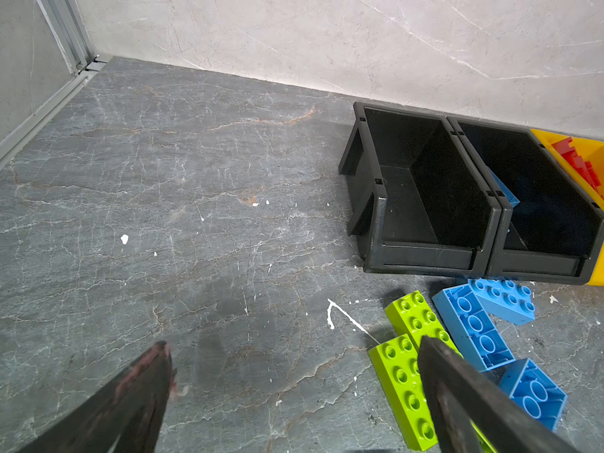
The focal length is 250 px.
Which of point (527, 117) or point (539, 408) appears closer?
point (539, 408)

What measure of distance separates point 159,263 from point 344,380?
18.7cm

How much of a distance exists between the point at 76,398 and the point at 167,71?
431 millimetres

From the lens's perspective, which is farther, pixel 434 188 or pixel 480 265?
pixel 434 188

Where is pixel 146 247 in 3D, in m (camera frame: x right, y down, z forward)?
(-0.148, 0.018, 0.240)

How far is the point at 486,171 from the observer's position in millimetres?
258

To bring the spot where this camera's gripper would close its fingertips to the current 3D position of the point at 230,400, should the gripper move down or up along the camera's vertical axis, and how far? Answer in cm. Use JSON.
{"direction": "down", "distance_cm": 7.1}

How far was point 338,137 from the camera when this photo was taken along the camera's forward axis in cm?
38.5

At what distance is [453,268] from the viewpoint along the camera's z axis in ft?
0.82

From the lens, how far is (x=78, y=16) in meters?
0.39

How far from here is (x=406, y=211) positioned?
1.037ft

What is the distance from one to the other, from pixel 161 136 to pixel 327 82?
12.58 inches

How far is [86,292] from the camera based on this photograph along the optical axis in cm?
21.0

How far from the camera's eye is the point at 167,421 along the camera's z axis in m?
0.18

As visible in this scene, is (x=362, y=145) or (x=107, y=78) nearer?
(x=362, y=145)

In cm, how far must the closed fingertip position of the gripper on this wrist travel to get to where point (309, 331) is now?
13.3

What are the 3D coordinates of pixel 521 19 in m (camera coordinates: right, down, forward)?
(0.362, -0.319, 0.410)

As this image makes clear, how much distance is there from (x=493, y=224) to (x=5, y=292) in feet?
1.37

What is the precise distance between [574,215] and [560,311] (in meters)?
0.10

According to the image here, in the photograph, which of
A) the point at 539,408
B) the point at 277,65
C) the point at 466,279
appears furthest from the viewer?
the point at 277,65

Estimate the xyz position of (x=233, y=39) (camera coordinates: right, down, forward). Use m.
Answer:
(-0.118, -0.303, 0.424)

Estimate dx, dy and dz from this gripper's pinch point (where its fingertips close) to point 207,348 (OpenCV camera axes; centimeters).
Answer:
(-7.3, 4.3, 10.7)

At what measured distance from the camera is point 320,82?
48.1 cm

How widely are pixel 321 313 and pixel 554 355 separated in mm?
232

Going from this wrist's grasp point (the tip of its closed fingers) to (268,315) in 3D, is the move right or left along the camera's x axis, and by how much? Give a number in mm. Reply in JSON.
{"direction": "left", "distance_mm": 27}

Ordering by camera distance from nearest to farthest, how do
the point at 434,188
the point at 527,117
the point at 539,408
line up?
the point at 539,408 → the point at 434,188 → the point at 527,117

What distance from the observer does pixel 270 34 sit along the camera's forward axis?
0.42 m
